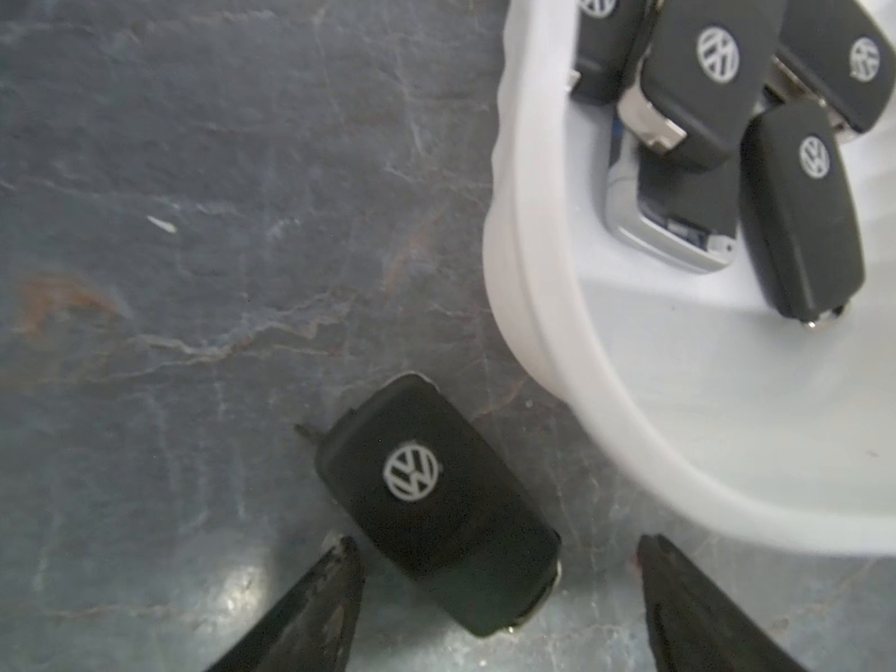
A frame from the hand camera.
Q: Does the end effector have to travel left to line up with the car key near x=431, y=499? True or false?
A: True.
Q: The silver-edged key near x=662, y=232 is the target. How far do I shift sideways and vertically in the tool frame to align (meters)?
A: In the gripper's frame, pointing the fingers straight at the silver-edged key near x=662, y=232 calls for a shift of 0.05 meters to the right and 0.07 meters up.
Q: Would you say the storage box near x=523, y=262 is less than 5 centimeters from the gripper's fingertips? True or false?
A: False.
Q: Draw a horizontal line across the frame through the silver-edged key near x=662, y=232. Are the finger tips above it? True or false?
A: False.
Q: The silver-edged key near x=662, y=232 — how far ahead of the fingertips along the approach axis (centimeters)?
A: Counting only the direction the gripper points, the silver-edged key near x=662, y=232 is ahead of the jaw tips by 4 centimeters.
